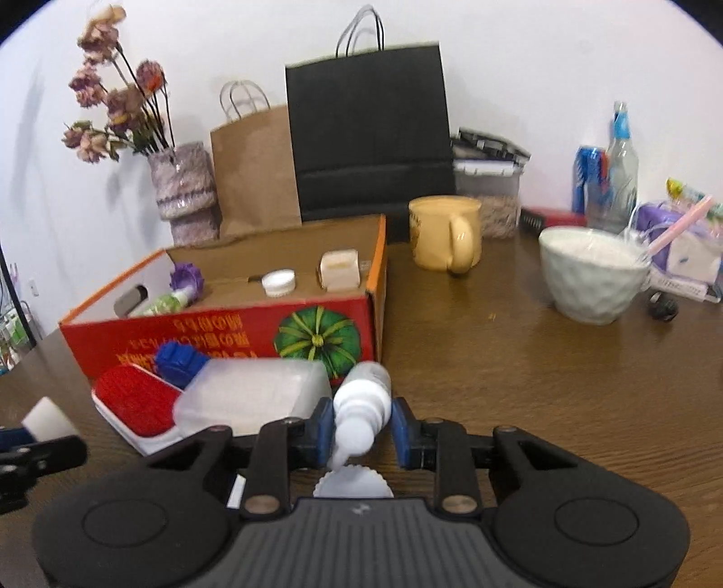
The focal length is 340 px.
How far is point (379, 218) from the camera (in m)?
0.394
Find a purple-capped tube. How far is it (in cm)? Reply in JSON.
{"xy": [181, 290], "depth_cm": 39.2}
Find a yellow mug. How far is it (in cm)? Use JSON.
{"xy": [445, 233], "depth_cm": 38.2}
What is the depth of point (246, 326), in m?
0.216
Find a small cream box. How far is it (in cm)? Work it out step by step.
Location: (339, 270)
Edges: (319, 273), (359, 268)
Size in the image = sqrt((359 - 319)**2 + (273 - 268)**2) = 40 px
True size ~ 4.5 cm
Depth = focal length * true size / size in the image = 340 * 4.5 / 40 = 38.2 cm
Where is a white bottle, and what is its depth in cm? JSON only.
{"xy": [364, 398], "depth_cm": 14.0}
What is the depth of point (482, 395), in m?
0.214
